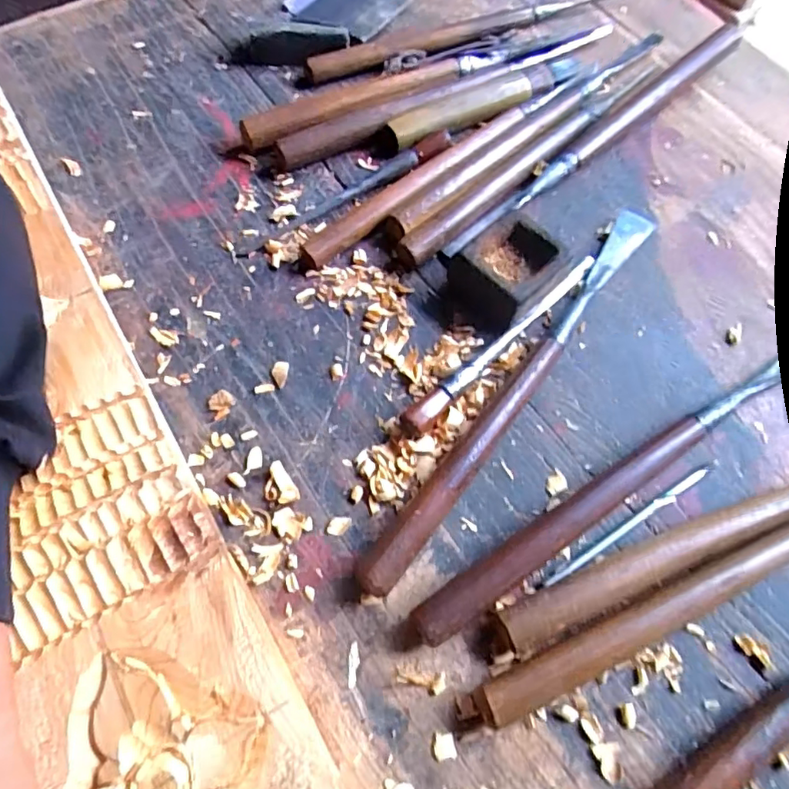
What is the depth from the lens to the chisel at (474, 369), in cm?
29.1
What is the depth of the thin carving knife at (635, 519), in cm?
26.0
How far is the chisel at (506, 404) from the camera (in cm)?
28.1
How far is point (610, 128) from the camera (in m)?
0.34
